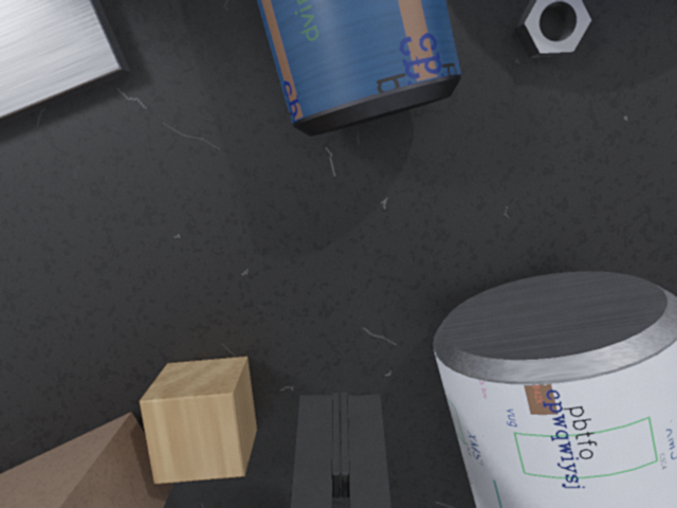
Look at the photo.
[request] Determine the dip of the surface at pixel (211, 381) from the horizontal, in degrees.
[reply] 90
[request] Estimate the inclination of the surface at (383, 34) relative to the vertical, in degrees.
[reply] 82
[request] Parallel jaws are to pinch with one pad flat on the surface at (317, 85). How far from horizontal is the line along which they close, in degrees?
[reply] 53
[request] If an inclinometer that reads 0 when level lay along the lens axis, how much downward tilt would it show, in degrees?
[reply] 78
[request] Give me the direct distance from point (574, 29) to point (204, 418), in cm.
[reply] 18.0
